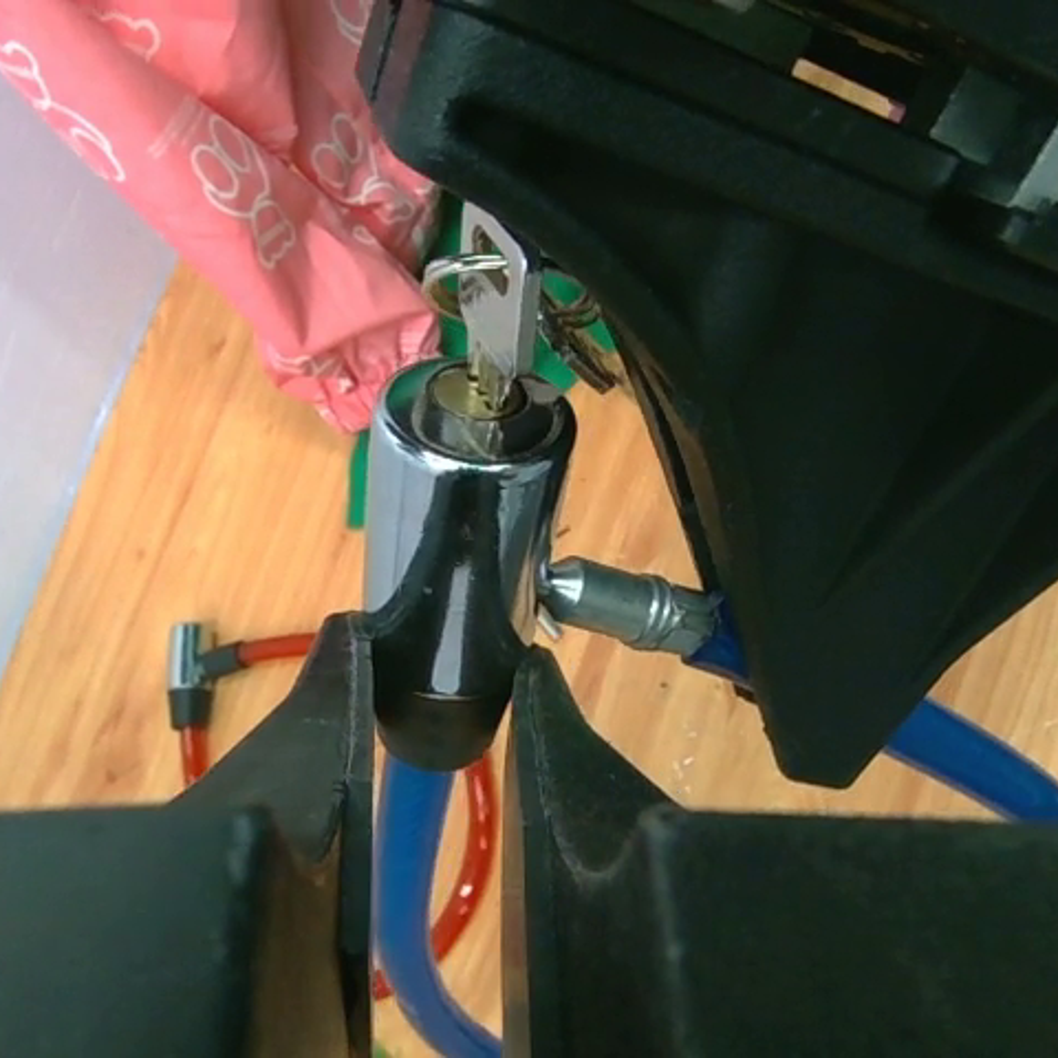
[request] Grasp planning: width of the chrome cylinder at pixel (470, 463)?
[reply] 0.022 m
[request] What's the distance to the chrome cylinder at pixel (470, 463) from the camera position?
[reply] 0.107 m
